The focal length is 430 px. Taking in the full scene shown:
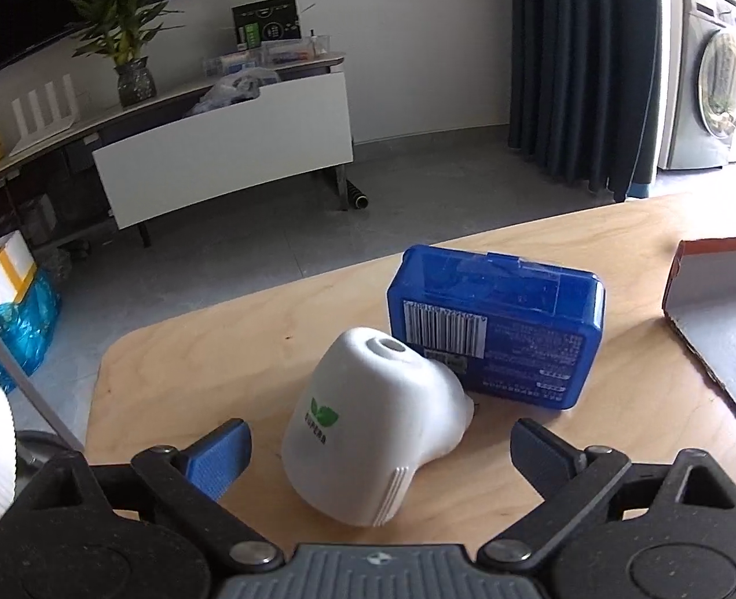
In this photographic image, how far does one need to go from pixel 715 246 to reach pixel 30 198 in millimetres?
1427

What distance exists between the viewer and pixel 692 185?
128.8 cm

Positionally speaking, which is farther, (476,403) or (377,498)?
(476,403)

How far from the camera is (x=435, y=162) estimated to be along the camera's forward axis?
57.16 inches

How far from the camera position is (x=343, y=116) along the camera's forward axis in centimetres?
94.9

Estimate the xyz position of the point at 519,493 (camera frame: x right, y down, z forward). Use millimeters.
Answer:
(59, 75, 149)

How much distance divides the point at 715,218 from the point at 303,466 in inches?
16.73

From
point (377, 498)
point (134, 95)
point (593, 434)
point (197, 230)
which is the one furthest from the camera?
point (197, 230)

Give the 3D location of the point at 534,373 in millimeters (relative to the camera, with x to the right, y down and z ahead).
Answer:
(71, 31, 173)

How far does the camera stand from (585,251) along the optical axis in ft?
0.911

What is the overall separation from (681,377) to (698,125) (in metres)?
1.744

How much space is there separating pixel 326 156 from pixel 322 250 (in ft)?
0.755

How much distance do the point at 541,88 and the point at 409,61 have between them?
1.481ft

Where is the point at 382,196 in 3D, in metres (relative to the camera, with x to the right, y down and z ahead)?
(0.041, -0.303, 1.258)

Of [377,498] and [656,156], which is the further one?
[656,156]

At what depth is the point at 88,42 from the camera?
2.798ft

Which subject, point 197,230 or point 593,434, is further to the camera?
point 197,230

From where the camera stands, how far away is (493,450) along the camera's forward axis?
166 mm

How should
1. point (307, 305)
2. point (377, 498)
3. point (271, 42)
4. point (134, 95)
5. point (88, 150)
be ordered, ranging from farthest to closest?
point (271, 42)
point (134, 95)
point (88, 150)
point (307, 305)
point (377, 498)

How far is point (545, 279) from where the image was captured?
16.4 cm

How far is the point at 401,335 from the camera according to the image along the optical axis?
0.192 meters

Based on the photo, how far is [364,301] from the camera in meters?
0.254

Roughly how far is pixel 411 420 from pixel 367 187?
4.117ft
